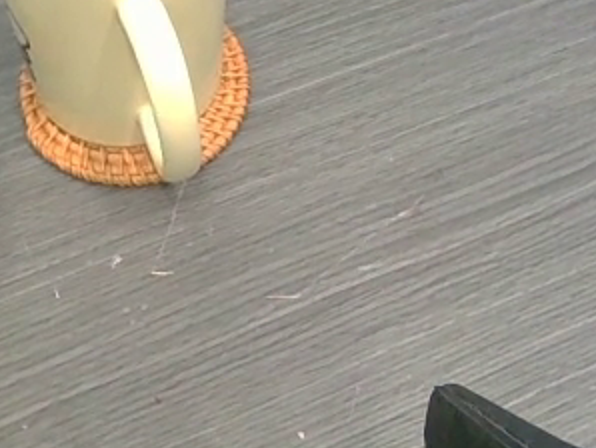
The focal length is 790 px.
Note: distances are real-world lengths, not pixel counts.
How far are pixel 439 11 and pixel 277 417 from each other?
20.1 cm

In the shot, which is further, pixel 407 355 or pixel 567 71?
pixel 567 71

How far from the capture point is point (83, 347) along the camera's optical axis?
0.280m

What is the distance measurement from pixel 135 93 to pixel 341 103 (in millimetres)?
96

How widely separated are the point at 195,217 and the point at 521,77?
15.5 cm

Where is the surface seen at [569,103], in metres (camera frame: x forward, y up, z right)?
(0.353, 0.050, 0.113)

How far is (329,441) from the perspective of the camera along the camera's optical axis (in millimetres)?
273

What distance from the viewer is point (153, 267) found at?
298 mm

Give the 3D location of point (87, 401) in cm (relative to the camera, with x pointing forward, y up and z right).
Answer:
(27.0, -6.3, -7.5)

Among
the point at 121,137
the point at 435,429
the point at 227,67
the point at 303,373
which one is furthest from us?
the point at 227,67

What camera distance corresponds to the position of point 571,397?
0.953ft

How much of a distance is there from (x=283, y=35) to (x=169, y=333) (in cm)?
14.7

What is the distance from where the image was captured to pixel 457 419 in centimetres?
13.2

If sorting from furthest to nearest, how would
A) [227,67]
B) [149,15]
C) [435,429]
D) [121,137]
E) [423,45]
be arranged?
[423,45], [227,67], [121,137], [149,15], [435,429]

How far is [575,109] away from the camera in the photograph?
35.2cm

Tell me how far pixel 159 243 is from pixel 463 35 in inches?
6.55

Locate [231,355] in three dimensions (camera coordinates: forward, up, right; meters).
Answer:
(0.284, -0.048, -0.025)

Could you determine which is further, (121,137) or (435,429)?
(121,137)

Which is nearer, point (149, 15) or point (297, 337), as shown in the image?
point (149, 15)

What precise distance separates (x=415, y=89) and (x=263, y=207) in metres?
0.088

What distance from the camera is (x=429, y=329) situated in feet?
0.975

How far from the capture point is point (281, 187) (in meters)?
0.320

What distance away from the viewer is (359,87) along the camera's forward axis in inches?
13.65
